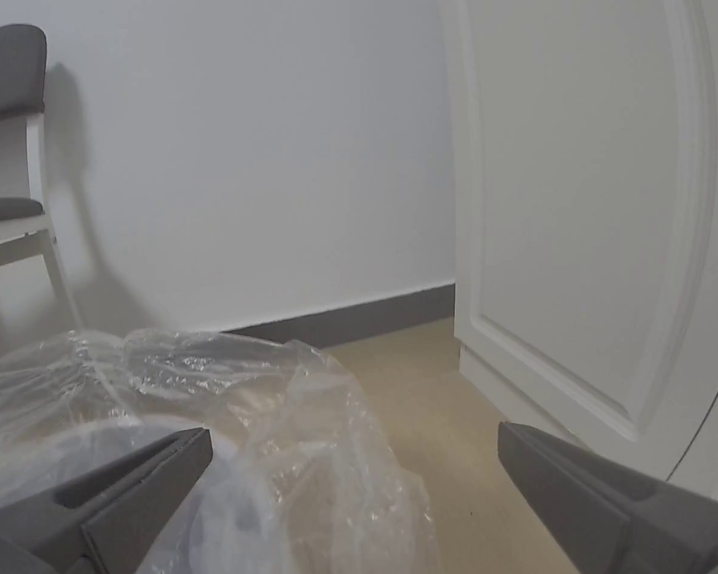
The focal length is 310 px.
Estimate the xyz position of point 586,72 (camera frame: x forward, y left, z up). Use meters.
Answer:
(0.202, -0.203, 0.186)

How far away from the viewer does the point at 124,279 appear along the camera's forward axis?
1.752 feet

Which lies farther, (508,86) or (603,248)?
(508,86)

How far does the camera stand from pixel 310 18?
1.572 feet

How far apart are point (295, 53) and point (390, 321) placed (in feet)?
2.009

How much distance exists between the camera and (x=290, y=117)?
0.536 meters

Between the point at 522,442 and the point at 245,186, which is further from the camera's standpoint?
the point at 245,186

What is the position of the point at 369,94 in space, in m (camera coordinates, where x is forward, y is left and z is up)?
(0.564, -0.023, 0.385)

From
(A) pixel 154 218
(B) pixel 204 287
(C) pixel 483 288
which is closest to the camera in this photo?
(C) pixel 483 288

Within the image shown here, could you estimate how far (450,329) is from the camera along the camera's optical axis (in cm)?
74.5

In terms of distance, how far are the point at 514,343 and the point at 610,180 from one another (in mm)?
250

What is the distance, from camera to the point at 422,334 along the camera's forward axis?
734 millimetres

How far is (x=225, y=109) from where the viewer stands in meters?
0.496

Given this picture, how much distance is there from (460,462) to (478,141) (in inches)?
17.35

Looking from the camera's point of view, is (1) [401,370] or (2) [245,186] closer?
(2) [245,186]

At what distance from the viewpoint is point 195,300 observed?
59.3 cm

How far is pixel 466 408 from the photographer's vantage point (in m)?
0.496

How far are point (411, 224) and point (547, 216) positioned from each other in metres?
0.396

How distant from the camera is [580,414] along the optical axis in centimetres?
29.5

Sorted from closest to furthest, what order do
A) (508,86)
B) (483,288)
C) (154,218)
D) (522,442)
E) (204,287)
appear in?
(522,442)
(508,86)
(483,288)
(154,218)
(204,287)

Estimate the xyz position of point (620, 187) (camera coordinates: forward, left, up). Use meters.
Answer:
(0.211, -0.222, 0.082)

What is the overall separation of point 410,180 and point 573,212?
1.390 ft

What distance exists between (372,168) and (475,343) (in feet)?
1.293
